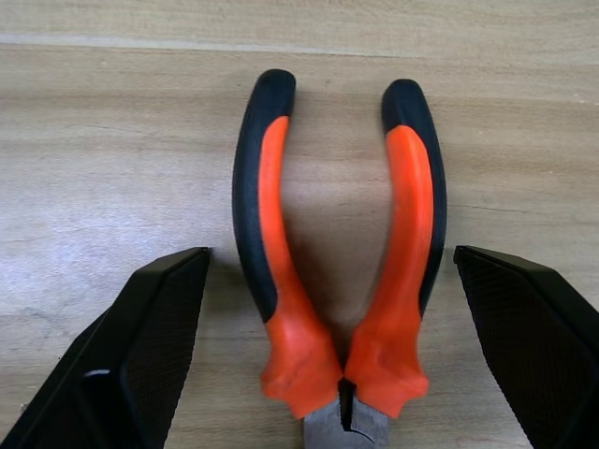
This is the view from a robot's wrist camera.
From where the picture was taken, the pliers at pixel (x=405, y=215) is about ten centimetres away.
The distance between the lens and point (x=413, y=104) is ten centimetres.
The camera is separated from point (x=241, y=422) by ten centimetres.
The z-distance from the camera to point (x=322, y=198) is eleven centimetres.
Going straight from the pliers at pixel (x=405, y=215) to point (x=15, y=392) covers twelve centimetres.
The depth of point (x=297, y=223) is eleven centimetres.
